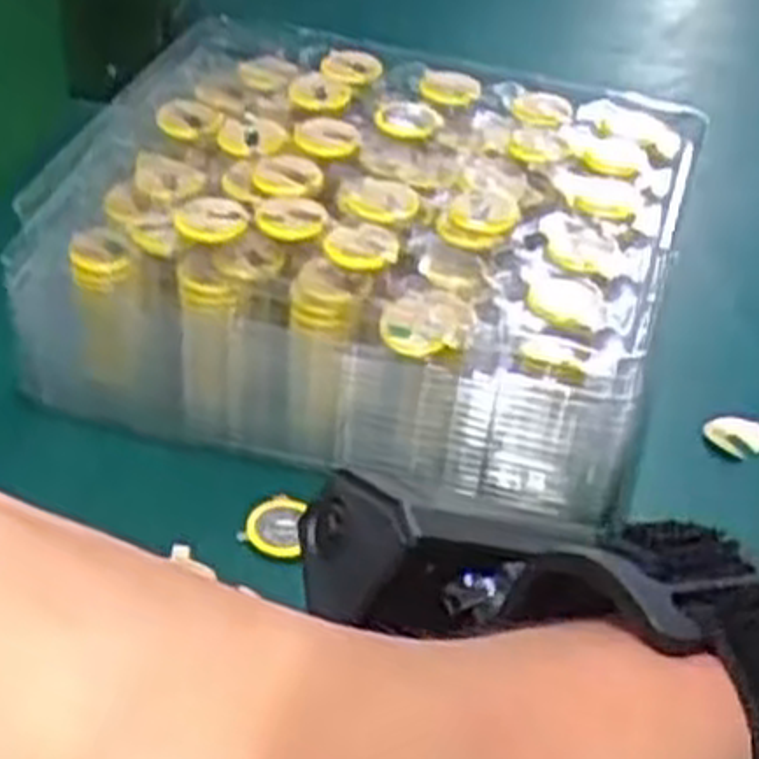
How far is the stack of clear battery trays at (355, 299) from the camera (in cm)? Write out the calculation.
Opposite edges: (20, 192), (654, 331)
Real size ~ 19.3 cm
Size in the image = sqrt((654 - 20)**2 + (331 - 192)**2) = 649 px
Focal length ~ 1300 px
Depth = focal length * real size / size in the image = 1300 * 19.3 / 649 = 38.7 cm
